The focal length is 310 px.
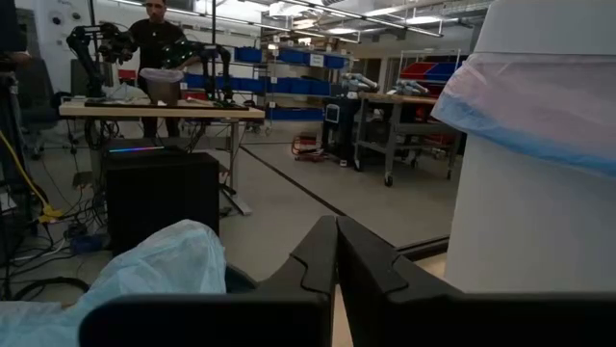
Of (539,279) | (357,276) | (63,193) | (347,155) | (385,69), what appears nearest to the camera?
(357,276)

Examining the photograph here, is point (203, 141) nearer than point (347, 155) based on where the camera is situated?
Yes

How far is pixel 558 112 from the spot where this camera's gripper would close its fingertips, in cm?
20.2

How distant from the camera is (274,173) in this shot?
3.653m

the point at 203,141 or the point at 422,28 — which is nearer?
the point at 203,141

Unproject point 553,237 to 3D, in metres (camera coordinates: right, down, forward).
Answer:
(0.177, 0.044, 0.225)

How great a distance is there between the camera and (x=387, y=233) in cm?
244.7

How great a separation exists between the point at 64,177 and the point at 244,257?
85.41 inches

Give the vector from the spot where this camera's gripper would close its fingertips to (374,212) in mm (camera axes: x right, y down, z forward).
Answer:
(572, 303, 2709)

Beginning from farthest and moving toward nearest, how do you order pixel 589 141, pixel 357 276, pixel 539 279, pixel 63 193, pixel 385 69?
pixel 385 69
pixel 63 193
pixel 539 279
pixel 589 141
pixel 357 276

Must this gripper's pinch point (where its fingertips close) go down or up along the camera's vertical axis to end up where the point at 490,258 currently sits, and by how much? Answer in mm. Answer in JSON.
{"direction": "down", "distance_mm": 52}

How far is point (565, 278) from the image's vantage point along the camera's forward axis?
221mm

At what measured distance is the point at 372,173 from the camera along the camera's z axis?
397.7 centimetres

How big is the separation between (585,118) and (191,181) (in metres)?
1.849

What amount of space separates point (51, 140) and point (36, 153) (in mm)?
249

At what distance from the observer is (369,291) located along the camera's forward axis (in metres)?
0.071

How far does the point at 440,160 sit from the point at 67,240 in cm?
465.2

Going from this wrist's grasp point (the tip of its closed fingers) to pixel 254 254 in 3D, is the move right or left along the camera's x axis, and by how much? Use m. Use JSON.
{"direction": "left", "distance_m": 0.369}

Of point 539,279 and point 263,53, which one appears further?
point 263,53

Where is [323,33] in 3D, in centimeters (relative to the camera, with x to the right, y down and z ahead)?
(22.1, -234.6, 508.2)

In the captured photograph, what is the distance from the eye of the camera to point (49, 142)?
366.2 cm

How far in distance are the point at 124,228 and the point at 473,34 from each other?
17.668 ft

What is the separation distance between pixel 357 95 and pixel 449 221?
1671mm

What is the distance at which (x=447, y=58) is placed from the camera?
15.819 ft

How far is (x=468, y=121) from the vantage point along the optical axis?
0.253 m

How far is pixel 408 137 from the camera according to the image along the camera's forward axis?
12.659ft

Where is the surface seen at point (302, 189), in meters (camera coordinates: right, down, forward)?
(-0.079, 0.129, 3.229)
